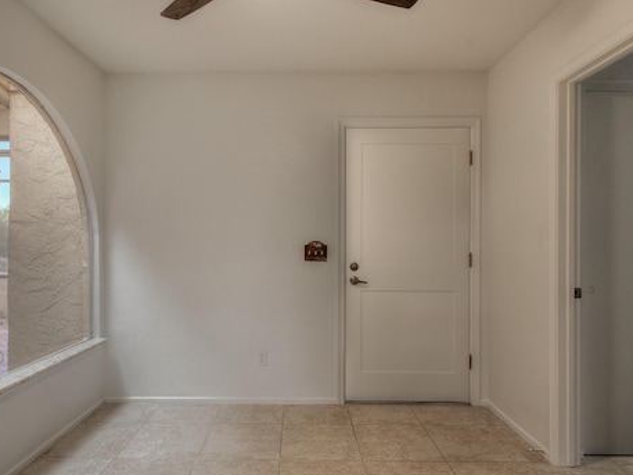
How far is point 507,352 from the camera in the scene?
2.71 metres

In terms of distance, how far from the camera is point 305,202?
2953mm

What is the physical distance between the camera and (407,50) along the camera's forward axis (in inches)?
105

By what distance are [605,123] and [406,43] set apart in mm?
1184

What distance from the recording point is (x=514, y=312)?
8.64ft

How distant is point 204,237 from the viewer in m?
2.92

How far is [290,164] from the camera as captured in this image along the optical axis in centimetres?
295

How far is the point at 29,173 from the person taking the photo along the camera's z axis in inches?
100

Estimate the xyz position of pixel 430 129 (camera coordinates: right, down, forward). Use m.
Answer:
(0.80, -0.77, 3.00)

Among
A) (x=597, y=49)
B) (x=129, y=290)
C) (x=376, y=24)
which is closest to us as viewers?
(x=597, y=49)

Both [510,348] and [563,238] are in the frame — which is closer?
[563,238]

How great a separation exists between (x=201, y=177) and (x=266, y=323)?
3.76 feet

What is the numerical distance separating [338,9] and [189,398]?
8.72ft

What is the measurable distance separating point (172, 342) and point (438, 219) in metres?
2.11

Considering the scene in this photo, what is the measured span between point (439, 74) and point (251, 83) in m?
1.34

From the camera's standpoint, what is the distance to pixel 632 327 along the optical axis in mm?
2290

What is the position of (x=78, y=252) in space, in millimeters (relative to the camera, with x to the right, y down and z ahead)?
(-1657, 107, 2759)

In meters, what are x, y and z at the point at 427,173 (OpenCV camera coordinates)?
(0.78, -0.45, 3.00)

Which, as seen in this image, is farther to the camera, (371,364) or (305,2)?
(371,364)

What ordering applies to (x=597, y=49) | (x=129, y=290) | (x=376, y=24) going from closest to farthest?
(x=597, y=49)
(x=376, y=24)
(x=129, y=290)

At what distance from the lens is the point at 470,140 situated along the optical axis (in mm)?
3022

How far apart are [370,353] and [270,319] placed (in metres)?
0.76

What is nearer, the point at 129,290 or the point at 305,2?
the point at 305,2
